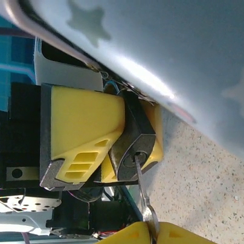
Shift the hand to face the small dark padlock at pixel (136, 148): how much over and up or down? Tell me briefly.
Correction is 0.8 cm to the left and 2.7 cm up.
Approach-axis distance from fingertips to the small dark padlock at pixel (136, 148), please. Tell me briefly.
That'd be 2.2 cm.
